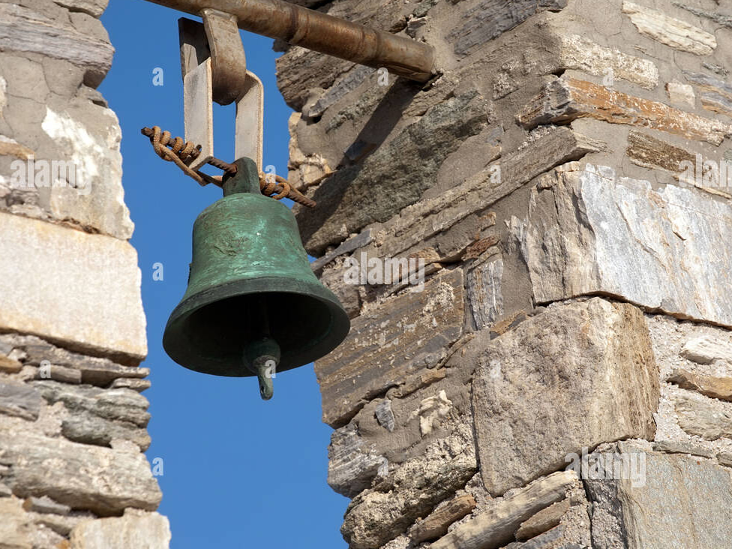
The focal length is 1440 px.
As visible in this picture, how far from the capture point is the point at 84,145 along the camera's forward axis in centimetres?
295

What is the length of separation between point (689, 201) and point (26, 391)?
6.87 feet

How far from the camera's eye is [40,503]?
8.29 ft

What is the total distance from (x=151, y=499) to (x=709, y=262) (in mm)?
1913

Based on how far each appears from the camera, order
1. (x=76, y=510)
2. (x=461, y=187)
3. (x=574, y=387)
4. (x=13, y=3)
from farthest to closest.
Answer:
(x=461, y=187)
(x=574, y=387)
(x=13, y=3)
(x=76, y=510)

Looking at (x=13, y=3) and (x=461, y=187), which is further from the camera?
(x=461, y=187)

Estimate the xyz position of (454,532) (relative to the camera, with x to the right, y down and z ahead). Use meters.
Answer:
(0.24, 0.70, 3.88)

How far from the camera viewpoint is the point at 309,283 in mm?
3250

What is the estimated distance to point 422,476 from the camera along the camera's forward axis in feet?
13.2

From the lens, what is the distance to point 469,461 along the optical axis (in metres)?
3.88

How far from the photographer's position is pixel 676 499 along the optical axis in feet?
11.4

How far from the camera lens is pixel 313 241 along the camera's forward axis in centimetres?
471

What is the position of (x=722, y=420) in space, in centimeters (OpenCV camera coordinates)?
(93, 38, 374)

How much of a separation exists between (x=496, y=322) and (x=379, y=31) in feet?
3.30

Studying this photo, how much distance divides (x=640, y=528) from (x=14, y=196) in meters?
1.62

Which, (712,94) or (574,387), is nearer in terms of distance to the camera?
(574,387)

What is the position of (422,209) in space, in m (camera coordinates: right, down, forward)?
(0.17, -0.20, 4.37)

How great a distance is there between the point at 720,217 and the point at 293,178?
4.87 feet

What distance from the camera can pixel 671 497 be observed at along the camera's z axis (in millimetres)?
3460

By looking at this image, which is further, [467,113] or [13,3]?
[467,113]

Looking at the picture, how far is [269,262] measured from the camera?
3.25 m

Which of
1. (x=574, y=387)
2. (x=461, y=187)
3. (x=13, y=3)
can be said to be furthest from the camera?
(x=461, y=187)

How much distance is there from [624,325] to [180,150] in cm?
120
